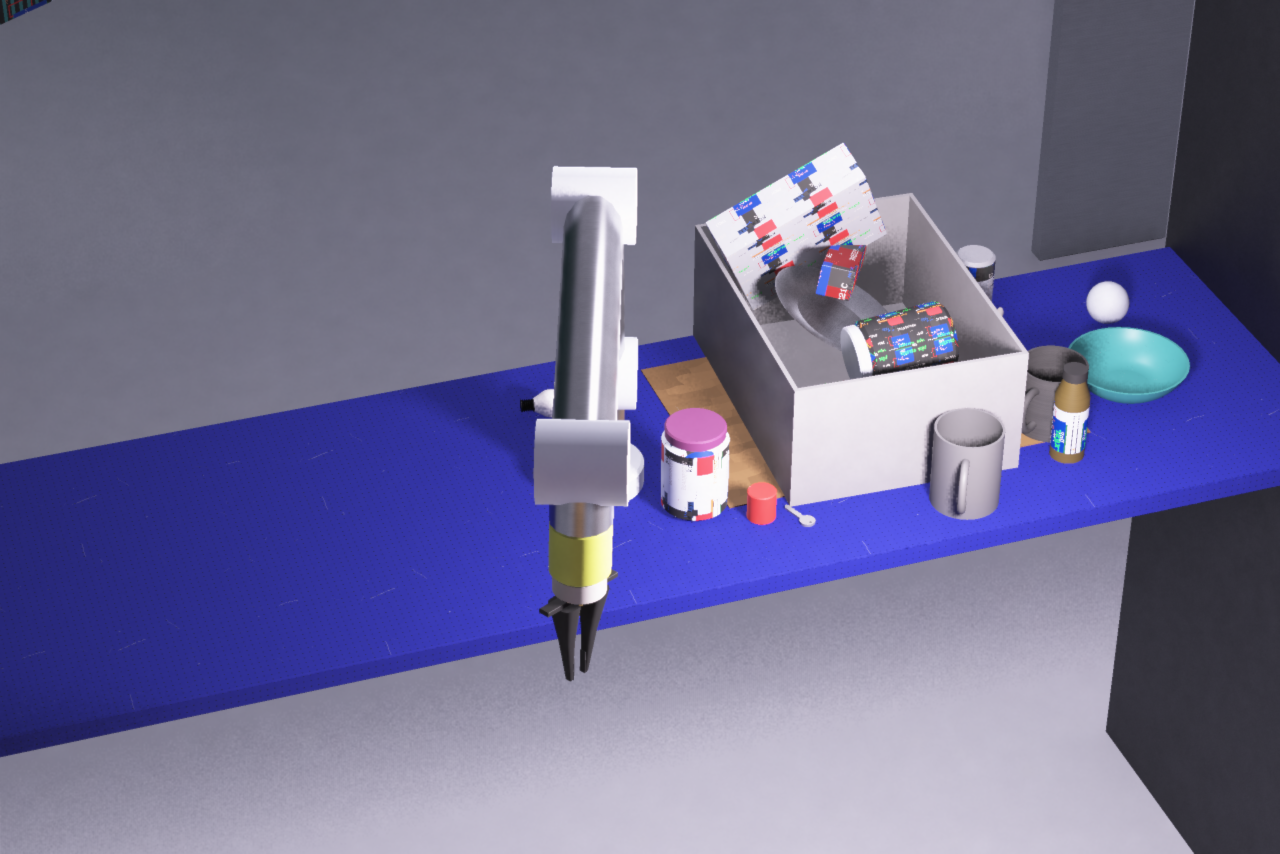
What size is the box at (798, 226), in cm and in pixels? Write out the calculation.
Real size: about 20.2 cm
Endpoints: (728, 267), (868, 186)
Apparent size = sqrt((868 - 728)^2 + (267 - 186)^2) = 162 px
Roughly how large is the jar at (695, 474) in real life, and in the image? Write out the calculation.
Real size: about 13.6 cm
Endpoints: (695, 408), (695, 520)
Apparent size = 520 - 408 = 112 px
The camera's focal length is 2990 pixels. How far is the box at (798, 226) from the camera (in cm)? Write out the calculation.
Depth = focal length * real size / apparent size = 2990 * 20.2 / 162 = 372.8 cm
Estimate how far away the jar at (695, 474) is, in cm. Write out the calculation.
Depth = focal length * real size / apparent size = 2990 * 13.6 / 112 = 363.1 cm
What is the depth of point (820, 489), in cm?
365.5
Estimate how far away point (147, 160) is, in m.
6.139
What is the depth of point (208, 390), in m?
5.450
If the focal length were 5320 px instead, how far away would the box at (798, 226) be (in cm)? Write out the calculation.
Depth = focal length * real size / apparent size = 5320 * 20.2 / 162 = 663.4 cm
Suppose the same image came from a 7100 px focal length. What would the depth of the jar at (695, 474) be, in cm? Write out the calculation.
Depth = focal length * real size / apparent size = 7100 * 13.6 / 112 = 862.1 cm
